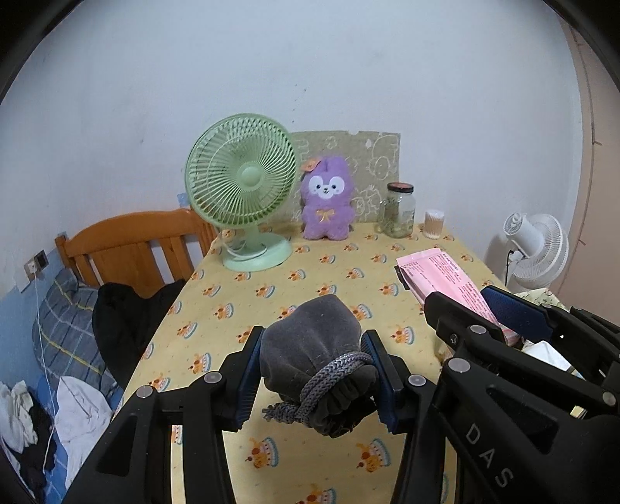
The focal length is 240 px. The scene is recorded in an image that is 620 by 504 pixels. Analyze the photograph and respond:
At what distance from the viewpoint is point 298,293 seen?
17.10 inches

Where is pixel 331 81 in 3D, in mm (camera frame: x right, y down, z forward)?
(50, -509, 490)

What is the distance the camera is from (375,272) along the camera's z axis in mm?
478

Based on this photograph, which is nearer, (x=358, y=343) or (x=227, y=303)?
(x=358, y=343)

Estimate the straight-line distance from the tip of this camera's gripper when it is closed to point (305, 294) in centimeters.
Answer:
30.0

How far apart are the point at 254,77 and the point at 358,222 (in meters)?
0.53

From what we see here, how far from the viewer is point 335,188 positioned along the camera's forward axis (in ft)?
1.88

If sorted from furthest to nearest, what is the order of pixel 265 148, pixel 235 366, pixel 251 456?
pixel 265 148 → pixel 251 456 → pixel 235 366

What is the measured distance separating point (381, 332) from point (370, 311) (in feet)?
0.17

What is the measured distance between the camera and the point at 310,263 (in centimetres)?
52.3

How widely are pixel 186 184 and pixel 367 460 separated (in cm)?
46.1

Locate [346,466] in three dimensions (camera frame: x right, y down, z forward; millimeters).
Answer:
(34, 199, 182)

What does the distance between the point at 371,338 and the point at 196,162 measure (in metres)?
0.38

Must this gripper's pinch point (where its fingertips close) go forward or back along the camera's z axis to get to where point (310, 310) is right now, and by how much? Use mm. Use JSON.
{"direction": "back", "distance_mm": 26}

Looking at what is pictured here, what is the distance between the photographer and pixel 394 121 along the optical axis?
0.55 m

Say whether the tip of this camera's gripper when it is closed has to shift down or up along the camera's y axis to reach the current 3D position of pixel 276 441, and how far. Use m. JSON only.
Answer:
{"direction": "down", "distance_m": 0.151}

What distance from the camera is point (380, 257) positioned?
52.8 cm

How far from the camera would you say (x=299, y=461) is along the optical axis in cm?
18.9

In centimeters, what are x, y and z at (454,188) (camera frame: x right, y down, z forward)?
(46.2, -27.0, 64.6)

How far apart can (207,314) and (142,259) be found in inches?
22.43

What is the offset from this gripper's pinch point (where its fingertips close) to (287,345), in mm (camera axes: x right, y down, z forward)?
(-10, -5, -38)

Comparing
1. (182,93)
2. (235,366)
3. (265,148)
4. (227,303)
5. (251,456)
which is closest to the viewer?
(235,366)

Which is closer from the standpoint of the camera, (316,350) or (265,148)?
(316,350)

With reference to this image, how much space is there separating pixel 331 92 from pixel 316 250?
17.15 inches

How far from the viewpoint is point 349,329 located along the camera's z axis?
0.10m

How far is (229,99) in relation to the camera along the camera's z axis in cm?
50.4

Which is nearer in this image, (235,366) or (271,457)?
(235,366)
